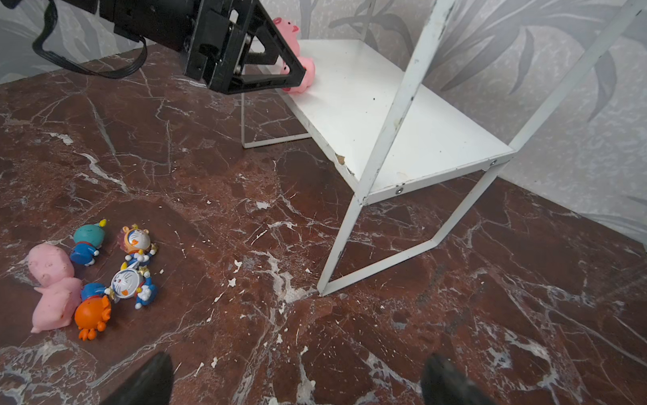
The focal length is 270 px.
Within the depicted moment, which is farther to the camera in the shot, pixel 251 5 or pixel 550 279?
pixel 550 279

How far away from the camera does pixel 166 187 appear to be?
14.90 inches

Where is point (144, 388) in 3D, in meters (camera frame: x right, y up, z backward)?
(-0.051, -0.050, -0.070)

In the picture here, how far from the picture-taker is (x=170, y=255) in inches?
12.31

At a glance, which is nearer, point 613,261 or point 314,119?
point 314,119

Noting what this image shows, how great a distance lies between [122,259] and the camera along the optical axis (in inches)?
11.60

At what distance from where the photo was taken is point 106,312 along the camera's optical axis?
0.233 m

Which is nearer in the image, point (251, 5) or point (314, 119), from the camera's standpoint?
point (251, 5)

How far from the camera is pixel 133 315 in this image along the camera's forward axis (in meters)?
0.260

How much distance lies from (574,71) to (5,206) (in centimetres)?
63.0

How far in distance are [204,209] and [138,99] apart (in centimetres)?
31.1

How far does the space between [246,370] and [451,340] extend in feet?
0.777

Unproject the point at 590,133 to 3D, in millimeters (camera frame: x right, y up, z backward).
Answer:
(462, 112, -534)

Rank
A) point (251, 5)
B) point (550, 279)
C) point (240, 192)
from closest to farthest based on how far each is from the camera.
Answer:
point (251, 5) < point (240, 192) < point (550, 279)

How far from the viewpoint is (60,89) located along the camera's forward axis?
0.473m

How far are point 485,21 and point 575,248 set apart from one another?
1.282 ft

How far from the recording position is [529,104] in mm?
551

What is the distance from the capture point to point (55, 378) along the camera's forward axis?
0.211 m

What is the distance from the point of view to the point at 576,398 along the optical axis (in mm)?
323

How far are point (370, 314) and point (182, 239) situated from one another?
0.250 m

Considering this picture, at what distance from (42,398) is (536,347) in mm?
517

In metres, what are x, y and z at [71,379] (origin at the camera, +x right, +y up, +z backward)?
(-0.226, -0.149, -0.214)

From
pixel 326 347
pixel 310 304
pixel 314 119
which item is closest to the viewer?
pixel 314 119
